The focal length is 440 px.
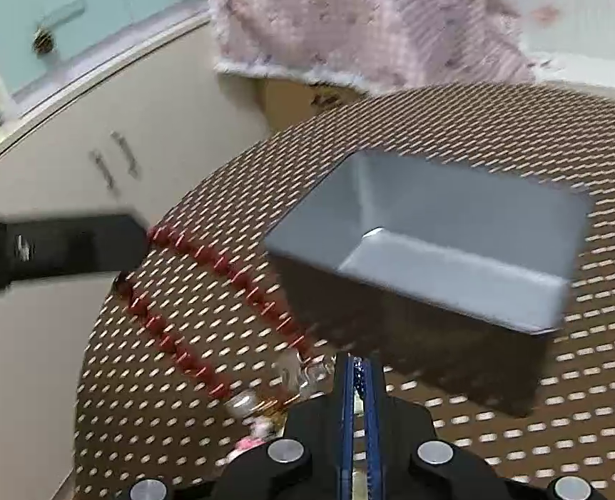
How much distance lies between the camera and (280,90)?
3.820ft

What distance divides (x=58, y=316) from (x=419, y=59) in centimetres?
96.0

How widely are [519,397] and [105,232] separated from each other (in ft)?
0.561

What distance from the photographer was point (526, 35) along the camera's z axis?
50.59 inches

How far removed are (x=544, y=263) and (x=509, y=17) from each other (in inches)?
47.99

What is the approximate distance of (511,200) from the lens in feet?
0.699

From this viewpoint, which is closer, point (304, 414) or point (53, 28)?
point (304, 414)

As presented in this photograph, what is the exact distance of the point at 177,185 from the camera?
106.5 centimetres

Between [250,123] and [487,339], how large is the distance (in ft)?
3.827

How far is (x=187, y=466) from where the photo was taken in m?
0.206

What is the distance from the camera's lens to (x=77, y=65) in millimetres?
859

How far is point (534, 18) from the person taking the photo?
1.233 meters

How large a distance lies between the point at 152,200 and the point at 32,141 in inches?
13.43

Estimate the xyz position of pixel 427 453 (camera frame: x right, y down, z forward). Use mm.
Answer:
(22, 38, 74)

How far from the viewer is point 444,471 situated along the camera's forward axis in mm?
70

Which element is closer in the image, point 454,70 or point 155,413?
point 155,413

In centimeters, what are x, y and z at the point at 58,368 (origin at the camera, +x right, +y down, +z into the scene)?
(-58.0, 26.5, 87.2)

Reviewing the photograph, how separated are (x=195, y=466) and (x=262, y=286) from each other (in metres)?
0.129

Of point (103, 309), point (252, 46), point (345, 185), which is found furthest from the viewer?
point (252, 46)

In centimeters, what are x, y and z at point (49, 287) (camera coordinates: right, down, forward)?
(-55.7, 7.7, 82.8)

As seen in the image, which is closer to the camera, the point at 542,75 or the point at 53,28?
the point at 53,28

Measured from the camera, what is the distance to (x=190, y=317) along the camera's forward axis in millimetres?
290

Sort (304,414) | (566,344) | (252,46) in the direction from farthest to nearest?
(252,46) > (566,344) > (304,414)
